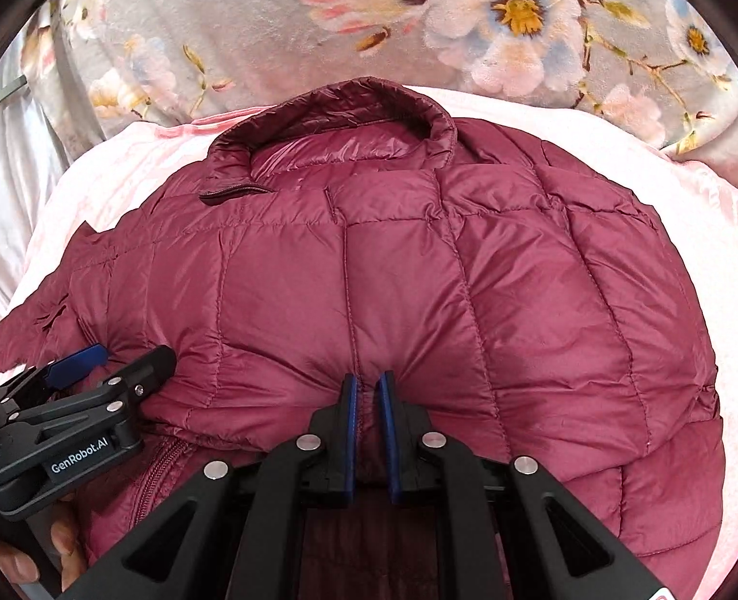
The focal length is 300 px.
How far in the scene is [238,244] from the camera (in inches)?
6.16

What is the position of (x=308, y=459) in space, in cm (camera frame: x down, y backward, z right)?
(4.1, -6.8, -1.5)

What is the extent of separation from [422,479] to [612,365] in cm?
8.5

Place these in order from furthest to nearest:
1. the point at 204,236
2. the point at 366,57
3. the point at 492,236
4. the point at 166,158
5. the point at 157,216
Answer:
the point at 166,158, the point at 366,57, the point at 157,216, the point at 204,236, the point at 492,236

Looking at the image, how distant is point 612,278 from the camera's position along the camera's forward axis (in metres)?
0.10

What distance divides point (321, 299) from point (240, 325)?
4.1 centimetres

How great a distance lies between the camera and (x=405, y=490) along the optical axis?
0.203 ft

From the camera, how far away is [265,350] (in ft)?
0.41

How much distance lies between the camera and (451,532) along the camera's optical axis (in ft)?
0.15

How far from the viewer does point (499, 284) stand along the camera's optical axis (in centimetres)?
11.6

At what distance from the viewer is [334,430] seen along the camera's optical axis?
3.28 inches

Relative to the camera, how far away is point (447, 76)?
31.9cm

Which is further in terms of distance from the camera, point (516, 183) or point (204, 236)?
point (204, 236)

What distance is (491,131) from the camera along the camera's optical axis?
0.636ft

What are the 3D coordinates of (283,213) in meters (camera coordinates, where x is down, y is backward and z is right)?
(-0.051, -0.166, -0.050)

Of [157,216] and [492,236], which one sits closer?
[492,236]

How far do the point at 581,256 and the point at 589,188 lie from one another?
0.05m

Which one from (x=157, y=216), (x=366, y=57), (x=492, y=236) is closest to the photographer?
(x=492, y=236)

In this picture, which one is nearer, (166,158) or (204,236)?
(204,236)

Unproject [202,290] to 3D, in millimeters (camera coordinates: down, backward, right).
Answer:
(-6, -144, -90)

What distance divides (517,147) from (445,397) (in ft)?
0.62

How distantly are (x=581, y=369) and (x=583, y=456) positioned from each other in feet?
0.11

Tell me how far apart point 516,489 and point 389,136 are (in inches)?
9.88
